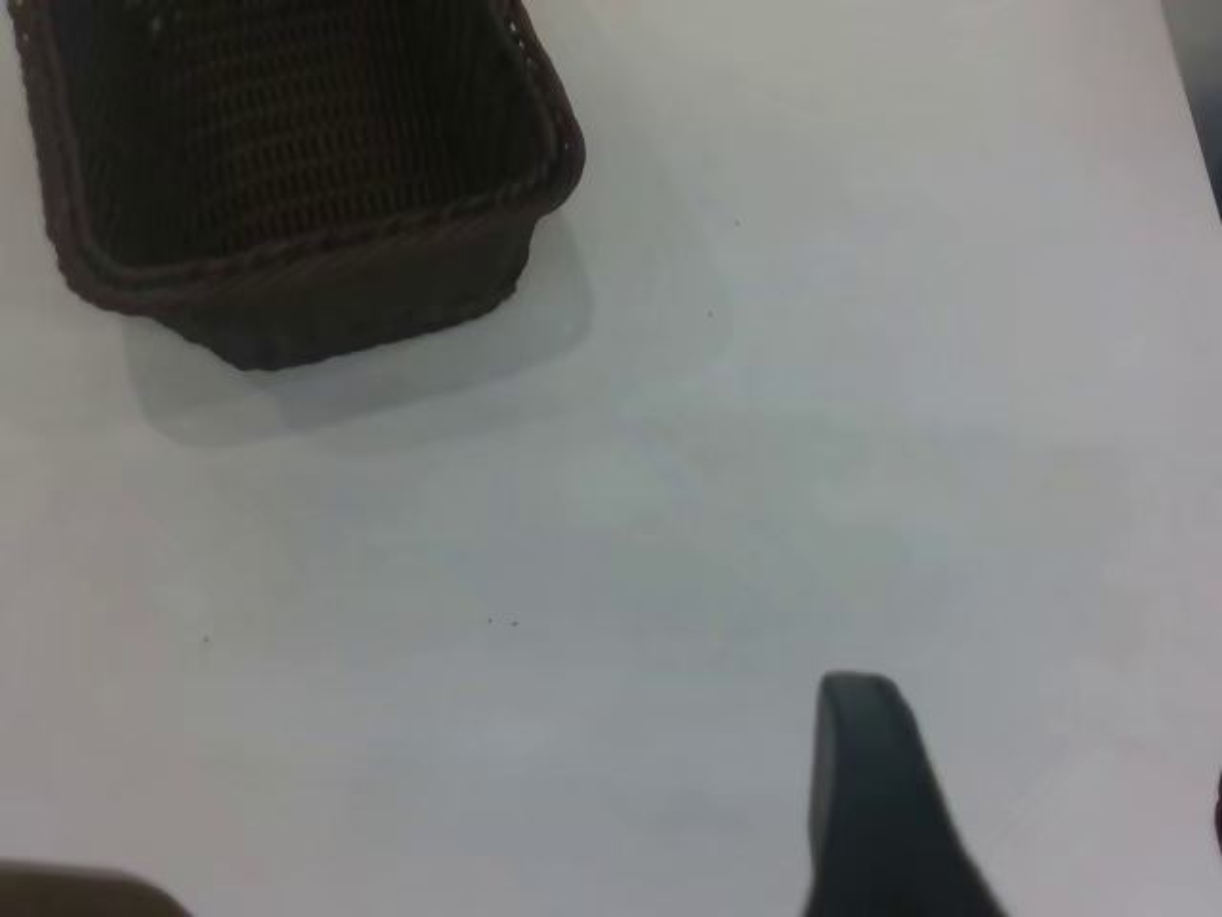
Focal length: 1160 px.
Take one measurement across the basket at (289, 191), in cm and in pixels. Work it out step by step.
Real span ~ 18.7 cm
Opposite edges: (41, 185), (577, 185)
Span in pixels = 577 - 41 = 536 px
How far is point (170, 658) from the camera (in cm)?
44.5
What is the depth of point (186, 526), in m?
0.473
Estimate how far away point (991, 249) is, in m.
0.561
